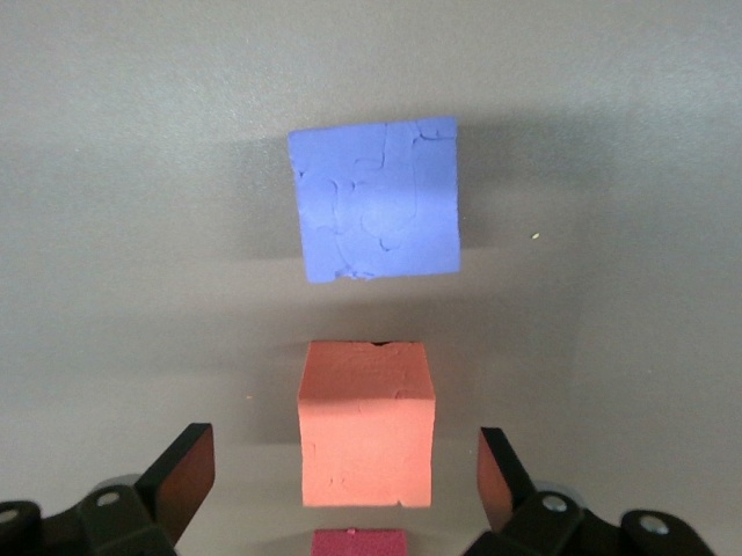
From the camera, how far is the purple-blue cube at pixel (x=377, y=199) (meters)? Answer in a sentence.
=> Looking through the camera, the purple-blue cube at pixel (x=377, y=199) is about 0.170 m away.
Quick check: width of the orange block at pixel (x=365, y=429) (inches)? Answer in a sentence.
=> The orange block at pixel (x=365, y=429) is approximately 2.4 in in width.
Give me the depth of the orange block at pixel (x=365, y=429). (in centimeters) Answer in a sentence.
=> From the lens, the orange block at pixel (x=365, y=429) is about 20.1 cm away.
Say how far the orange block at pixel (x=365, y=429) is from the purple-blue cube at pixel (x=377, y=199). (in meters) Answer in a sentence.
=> In the real scene, the orange block at pixel (x=365, y=429) and the purple-blue cube at pixel (x=377, y=199) are separated by 0.102 m, point to point.
